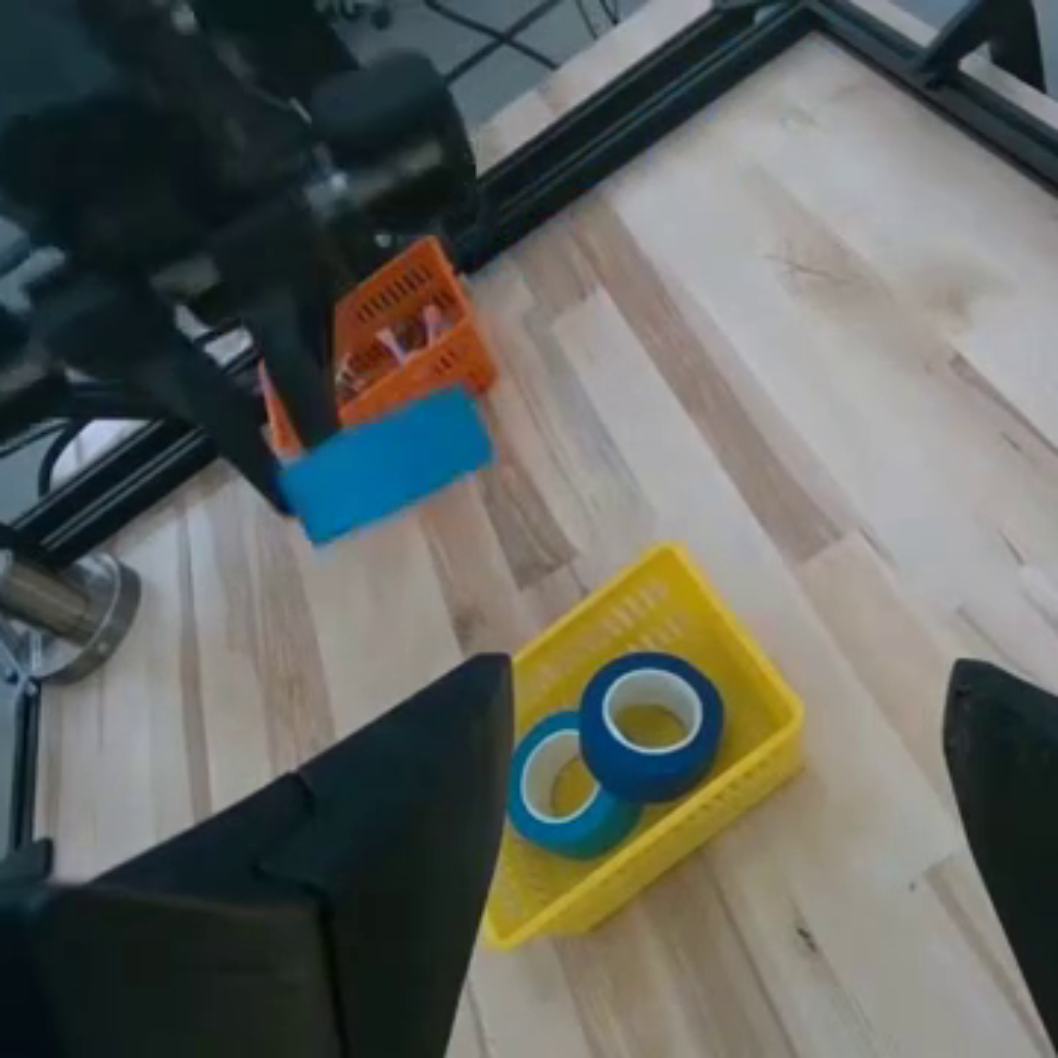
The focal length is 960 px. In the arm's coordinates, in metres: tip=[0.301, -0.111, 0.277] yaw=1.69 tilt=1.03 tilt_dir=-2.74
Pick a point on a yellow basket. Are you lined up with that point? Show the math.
Yellow basket: at (656, 612)
Going straight down, the gripper lands at: (1025, 1028)
Gap right in the picture ≈ -0.123 m
Gap up in the picture ≈ 0.176 m
Picture right, in the arm's axes = (cos(yaw), sin(yaw)) = (cos(1.69), sin(1.69)) = (-0.119, 0.993)
Picture up, in the arm's axes = (-sin(yaw), cos(yaw)) = (-0.993, -0.119)
Move = gap right × picture right + gap up × picture up = -0.123 × (-0.119, 0.993) + 0.176 × (-0.993, -0.119) = (-0.160, -0.143) m
New position = tip + move = (0.301, -0.111) + (-0.160, -0.143) = (0.141, -0.254) m
Length of the move = √((-0.160)² + (-0.143)²) = 0.215 m
Lined up (within 0.02 m)? 0.215 ≥ 0.02, so no
